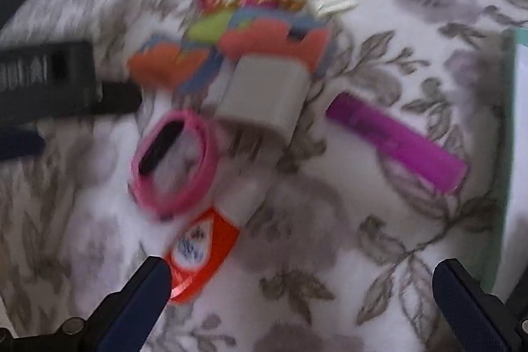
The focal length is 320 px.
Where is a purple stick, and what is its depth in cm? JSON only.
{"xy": [396, 142], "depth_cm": 15.6}
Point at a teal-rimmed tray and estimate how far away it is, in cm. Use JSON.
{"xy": [511, 133], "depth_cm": 12.6}
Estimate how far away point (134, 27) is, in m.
0.253
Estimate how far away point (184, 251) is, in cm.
14.2
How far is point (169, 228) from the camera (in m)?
0.168
